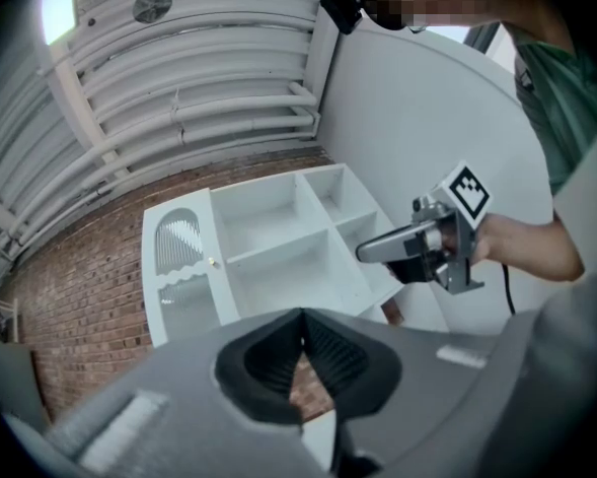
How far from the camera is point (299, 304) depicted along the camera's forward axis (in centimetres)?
67.5

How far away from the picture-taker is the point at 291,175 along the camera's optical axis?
71.4cm

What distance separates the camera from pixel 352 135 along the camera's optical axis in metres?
1.05

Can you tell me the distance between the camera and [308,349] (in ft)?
0.34

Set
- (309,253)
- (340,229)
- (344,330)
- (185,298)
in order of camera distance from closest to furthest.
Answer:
(344,330) → (185,298) → (340,229) → (309,253)

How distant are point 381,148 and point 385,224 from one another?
0.61 metres

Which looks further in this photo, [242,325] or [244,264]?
[244,264]

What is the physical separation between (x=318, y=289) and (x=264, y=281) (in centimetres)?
26.4

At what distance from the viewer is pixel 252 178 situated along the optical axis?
106.8cm

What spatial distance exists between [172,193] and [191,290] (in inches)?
35.85

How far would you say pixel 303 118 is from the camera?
3.398 feet

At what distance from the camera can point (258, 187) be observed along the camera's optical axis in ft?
2.27

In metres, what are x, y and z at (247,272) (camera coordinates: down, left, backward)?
(0.151, 0.226, -0.658)

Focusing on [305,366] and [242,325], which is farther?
[305,366]

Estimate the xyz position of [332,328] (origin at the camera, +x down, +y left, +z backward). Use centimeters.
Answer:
(5.3, -2.0, -8.2)

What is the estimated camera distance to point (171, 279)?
0.40m

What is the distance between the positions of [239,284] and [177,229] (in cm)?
33.3
